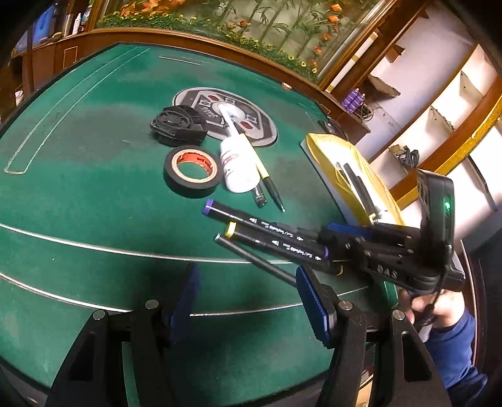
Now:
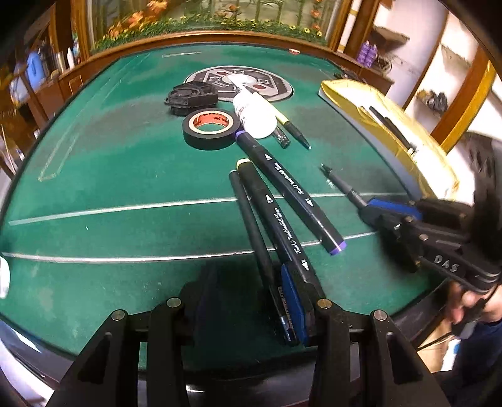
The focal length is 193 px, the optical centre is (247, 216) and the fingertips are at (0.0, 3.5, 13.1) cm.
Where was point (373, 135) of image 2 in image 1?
[342, 198]
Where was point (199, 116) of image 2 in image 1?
[183, 154]
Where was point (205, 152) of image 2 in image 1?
[184, 200]
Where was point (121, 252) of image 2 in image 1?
[89, 296]
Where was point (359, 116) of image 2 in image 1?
[335, 178]
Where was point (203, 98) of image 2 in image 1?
[191, 133]
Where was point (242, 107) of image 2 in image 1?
[229, 156]
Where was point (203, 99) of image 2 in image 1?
[191, 134]
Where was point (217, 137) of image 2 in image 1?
[199, 187]
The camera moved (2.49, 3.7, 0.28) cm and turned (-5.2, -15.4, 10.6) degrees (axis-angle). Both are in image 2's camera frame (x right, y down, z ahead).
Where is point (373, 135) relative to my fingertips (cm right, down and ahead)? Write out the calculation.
Match in image 1: (342, 198)
Lens distortion: too large to triangulate
Depth ≈ 21.8 cm
Right of the camera ≈ 18.3 cm
Down from the camera ≈ -11.8 cm
Offset = (right, down, depth) − fingertips = (18.3, -11.8, 21.8) − (0.0, 3.5, 13.1) = (18.3, -15.3, 8.7) cm
Would closing now pinch that exact spot? no
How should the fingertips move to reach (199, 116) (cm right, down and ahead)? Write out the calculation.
Match in image 1: (183, 154)
Lens distortion: too large to triangulate
Depth ≈ 18.5 cm
Right of the camera ≈ -5.3 cm
Down from the camera ≈ -10.8 cm
Offset = (right, down, depth) − fingertips = (-5.3, -10.8, 18.5) − (0.0, 3.5, 13.1) = (-5.3, -14.3, 5.4) cm
Would closing now pinch that exact spot? no
